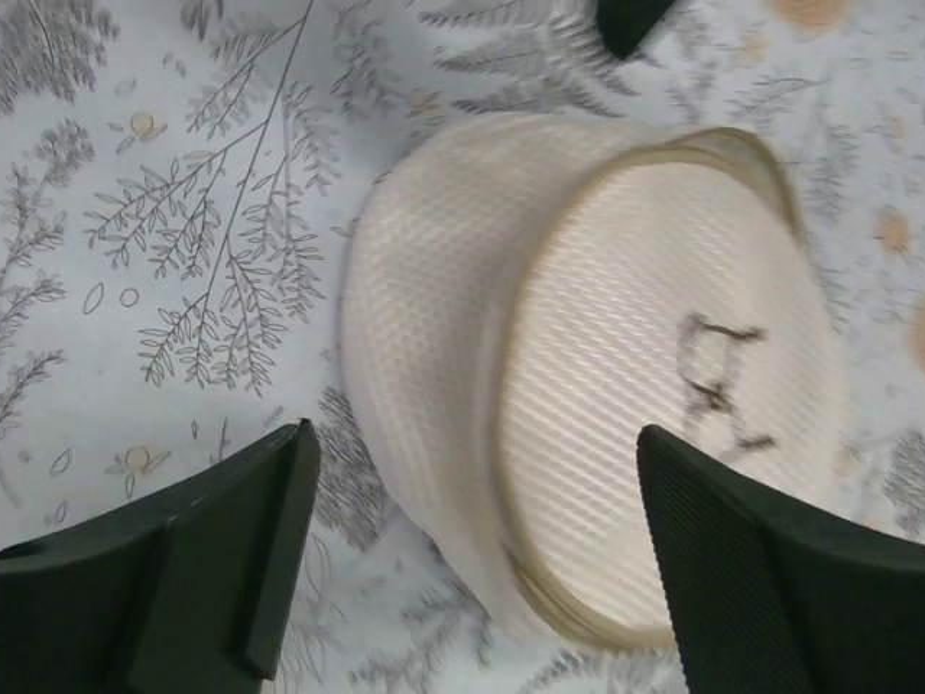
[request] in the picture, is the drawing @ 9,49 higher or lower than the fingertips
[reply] higher
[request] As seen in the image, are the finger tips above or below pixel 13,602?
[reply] above
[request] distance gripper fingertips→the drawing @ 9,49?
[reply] 21.2cm
